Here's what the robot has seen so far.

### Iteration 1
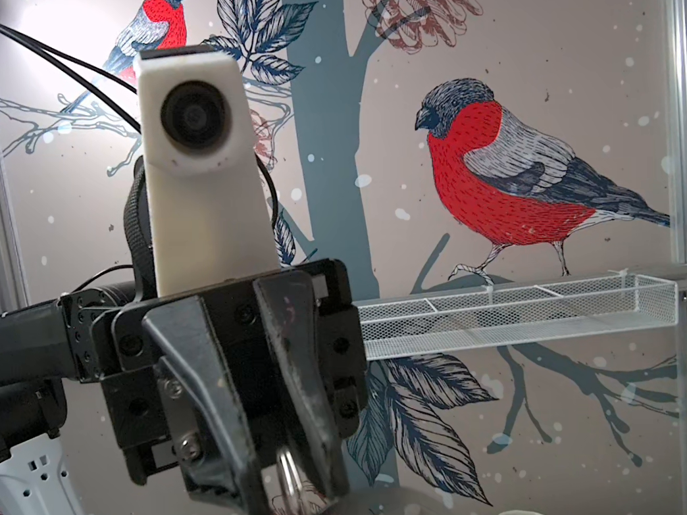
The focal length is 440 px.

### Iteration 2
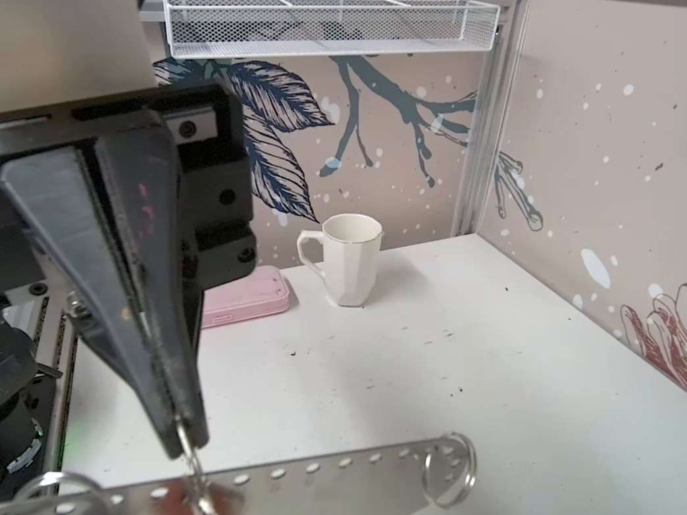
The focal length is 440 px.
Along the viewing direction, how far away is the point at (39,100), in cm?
approximately 13.0 centimeters

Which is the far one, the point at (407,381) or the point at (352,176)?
the point at (352,176)

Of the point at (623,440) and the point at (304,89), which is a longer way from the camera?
the point at (304,89)

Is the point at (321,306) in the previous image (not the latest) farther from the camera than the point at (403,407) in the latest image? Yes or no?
no

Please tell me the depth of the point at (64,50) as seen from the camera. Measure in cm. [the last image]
approximately 12.3 centimeters

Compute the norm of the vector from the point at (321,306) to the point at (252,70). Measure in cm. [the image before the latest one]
approximately 57.5 centimeters

